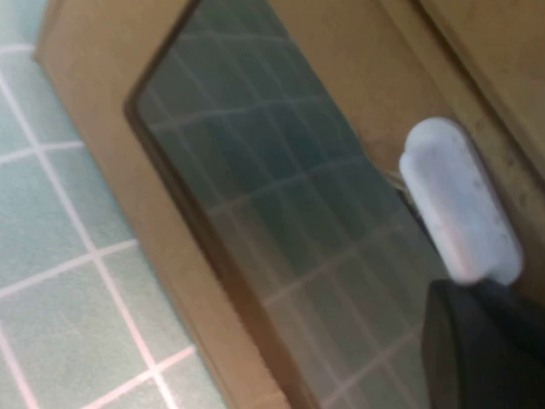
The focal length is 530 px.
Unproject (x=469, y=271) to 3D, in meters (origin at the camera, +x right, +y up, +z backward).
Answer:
(0.035, -0.012, -0.096)

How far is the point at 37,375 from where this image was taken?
187 millimetres

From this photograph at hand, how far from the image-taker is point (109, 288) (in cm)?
21.6

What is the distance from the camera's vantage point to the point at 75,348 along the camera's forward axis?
19.8 cm

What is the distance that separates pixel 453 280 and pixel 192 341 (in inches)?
5.62

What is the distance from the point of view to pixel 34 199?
0.218 meters

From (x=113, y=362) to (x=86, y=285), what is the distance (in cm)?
3.2

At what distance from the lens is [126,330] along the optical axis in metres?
0.211

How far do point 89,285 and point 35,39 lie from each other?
127mm

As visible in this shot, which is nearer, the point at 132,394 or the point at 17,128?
the point at 132,394

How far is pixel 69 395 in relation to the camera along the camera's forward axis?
0.621 ft

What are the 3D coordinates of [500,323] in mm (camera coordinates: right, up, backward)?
(34, -18, -78)

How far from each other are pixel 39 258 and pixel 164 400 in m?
0.074

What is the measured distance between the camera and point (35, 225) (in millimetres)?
213

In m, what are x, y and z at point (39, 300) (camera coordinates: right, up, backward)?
(-0.088, -0.036, -0.200)

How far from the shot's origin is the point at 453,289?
0.096 metres

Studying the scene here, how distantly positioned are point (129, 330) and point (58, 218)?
0.056m

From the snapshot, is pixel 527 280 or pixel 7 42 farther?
pixel 7 42

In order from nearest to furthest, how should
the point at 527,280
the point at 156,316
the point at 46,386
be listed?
the point at 527,280
the point at 46,386
the point at 156,316

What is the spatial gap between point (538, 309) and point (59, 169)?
0.201 meters

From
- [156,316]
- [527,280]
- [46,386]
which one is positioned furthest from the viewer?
[156,316]

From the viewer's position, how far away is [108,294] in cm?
21.5

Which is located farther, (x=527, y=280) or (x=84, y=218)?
(x=84, y=218)
